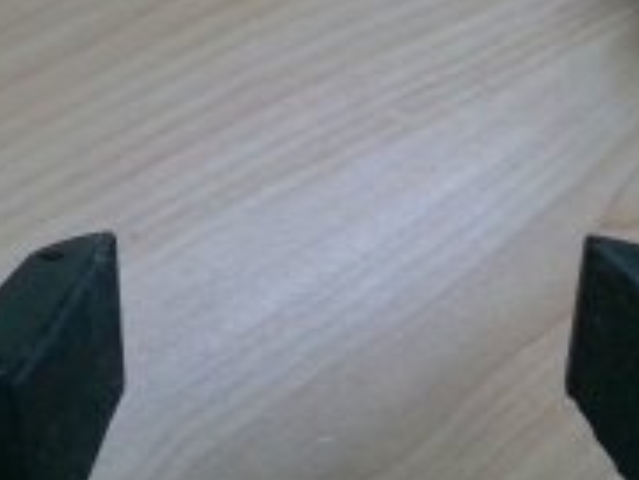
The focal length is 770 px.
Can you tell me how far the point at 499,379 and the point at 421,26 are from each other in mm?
105

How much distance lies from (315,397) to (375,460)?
17 millimetres

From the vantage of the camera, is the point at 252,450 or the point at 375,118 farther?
the point at 375,118

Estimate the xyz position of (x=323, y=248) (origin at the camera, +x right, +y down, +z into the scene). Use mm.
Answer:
(1, 2, 173)

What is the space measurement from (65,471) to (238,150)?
117mm

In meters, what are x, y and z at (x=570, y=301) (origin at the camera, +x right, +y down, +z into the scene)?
(0.055, 0.014, 0.171)

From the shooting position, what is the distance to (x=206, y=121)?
0.190 meters

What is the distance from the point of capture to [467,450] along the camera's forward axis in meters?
0.150

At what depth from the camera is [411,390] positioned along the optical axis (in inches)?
6.15

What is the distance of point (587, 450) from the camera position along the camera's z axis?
0.501 ft

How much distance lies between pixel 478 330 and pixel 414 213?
0.032m

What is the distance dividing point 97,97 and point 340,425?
0.338 ft

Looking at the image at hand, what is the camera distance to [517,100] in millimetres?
203

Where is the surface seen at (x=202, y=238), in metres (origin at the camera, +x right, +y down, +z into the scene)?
(-0.026, 0.000, 0.172)

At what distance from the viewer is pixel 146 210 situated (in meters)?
0.174

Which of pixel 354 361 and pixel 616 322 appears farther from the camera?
pixel 354 361

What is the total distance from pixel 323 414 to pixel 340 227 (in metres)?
0.045

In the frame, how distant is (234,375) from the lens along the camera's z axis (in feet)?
0.507

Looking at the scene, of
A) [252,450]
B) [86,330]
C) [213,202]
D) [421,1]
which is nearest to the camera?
[86,330]

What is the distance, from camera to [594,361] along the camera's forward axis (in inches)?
3.89

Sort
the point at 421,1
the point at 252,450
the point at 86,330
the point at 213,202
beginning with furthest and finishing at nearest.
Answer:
the point at 421,1
the point at 213,202
the point at 252,450
the point at 86,330

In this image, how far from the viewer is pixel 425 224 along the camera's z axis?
0.179 metres

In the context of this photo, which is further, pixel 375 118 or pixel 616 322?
pixel 375 118
